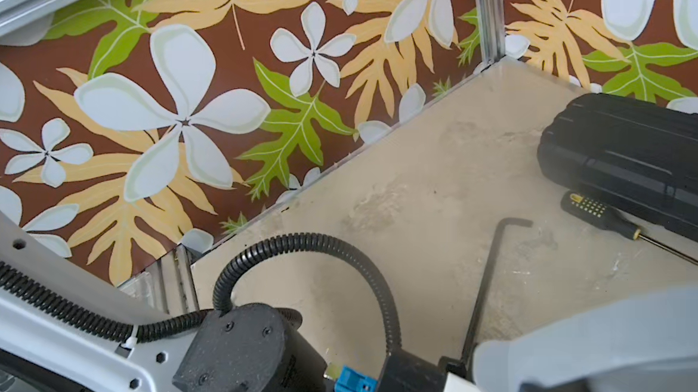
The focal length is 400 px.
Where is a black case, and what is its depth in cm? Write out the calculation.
Location: (688, 171)
Endpoints: (638, 216), (680, 112)
Size in pixels = sqrt((680 - 638)^2 + (216 - 112)^2) = 112 px
True size ≈ 14.1 cm
Depth = focal length * true size / size in pixels = 400 * 14.1 / 112 = 50.4 cm
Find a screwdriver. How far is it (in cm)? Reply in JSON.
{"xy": [597, 213], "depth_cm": 50.6}
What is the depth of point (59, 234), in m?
0.609
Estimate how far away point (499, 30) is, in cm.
83.5
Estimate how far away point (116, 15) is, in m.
0.516
